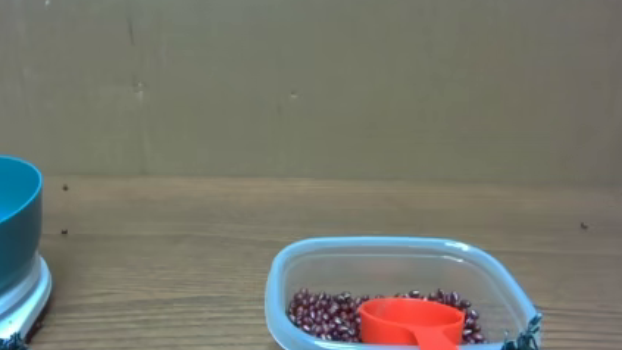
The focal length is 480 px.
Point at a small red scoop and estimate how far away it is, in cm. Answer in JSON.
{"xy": [435, 334], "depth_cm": 26.3}
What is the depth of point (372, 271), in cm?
35.4
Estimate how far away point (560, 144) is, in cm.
60.2
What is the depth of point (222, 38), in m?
0.561
